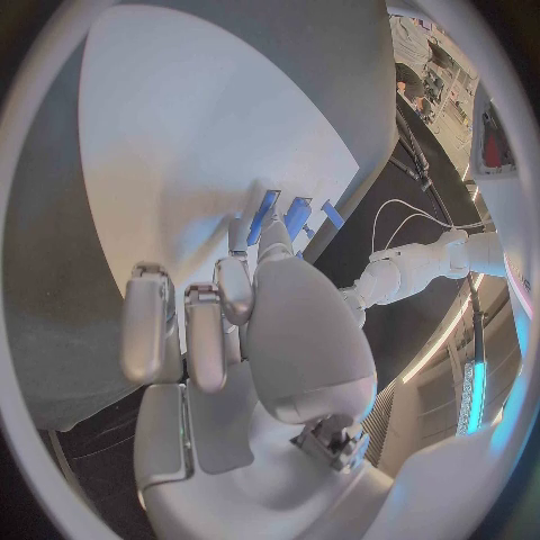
Is the surface at (377,140) less than 60 cm away from where the picture was taken? Write 1 for yes and 0 for no.
1
Is the surface at (146,199) less than 4.4 cm away from where the picture was taken? Write 1 for yes and 0 for no.
0
Is the surface at (192,113) less than 3 cm away from where the picture was taken? Write 1 for yes and 0 for no.
0
